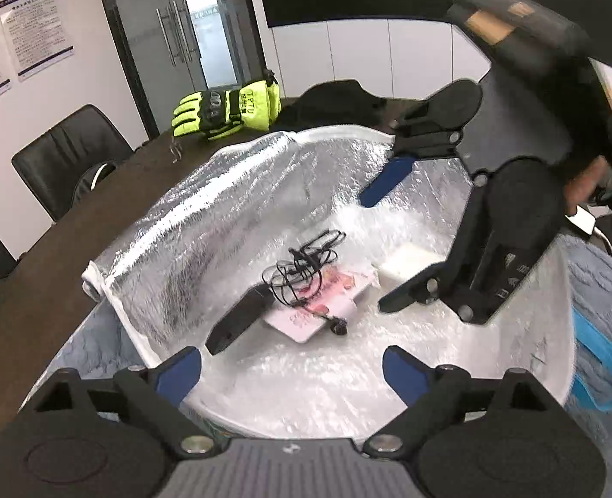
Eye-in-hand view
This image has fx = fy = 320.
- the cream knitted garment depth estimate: can't see any cream knitted garment
- the white box camera range: 0.31m
- distance between the foil-lined container near (209, 222) and the spot at (495, 120): 0.25m
- depth of the spot at (223, 14): 1.99m
- the dark wooden table near (37, 282) depth: 0.49m
